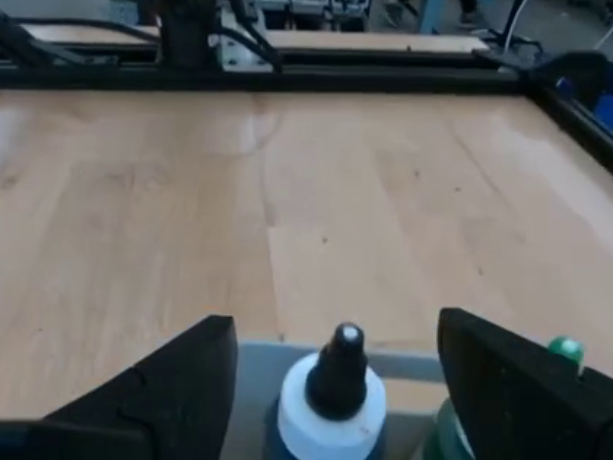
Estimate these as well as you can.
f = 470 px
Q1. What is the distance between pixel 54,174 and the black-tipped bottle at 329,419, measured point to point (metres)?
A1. 0.305 m

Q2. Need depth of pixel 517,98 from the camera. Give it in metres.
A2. 0.513 m

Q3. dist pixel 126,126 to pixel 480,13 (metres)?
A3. 3.417 m

